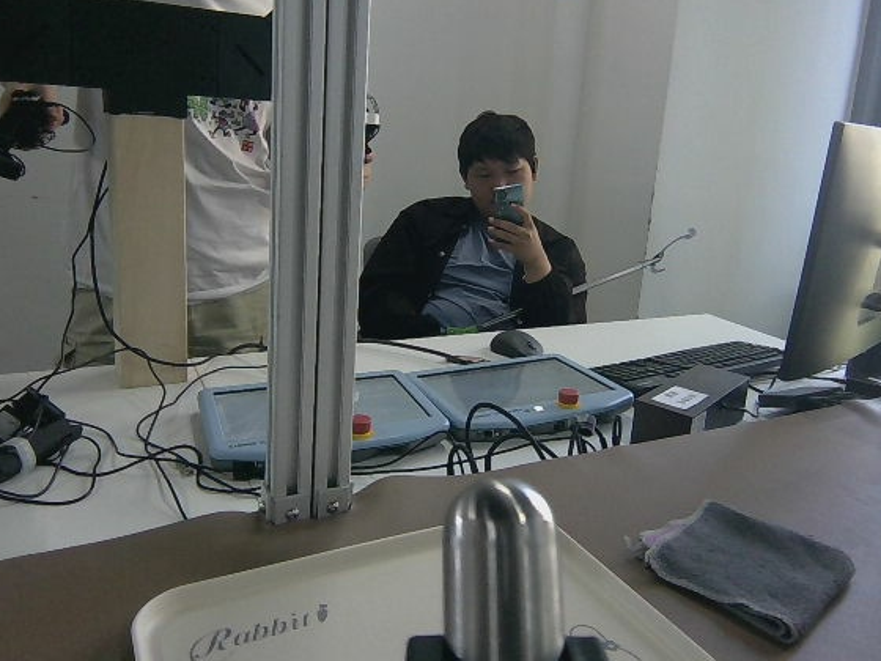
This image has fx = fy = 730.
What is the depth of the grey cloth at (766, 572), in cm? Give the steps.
True span ≈ 12.4 cm
Edges: (672, 522), (826, 605)
Apparent span = √((826 - 672)² + (605 - 522)²) = 175 px
Depth = focal length × true span / apparent span = 730 × 12.4 / 175 = 51.7 cm
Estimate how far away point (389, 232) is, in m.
1.905
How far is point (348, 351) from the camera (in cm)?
55.7
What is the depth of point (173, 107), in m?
1.026
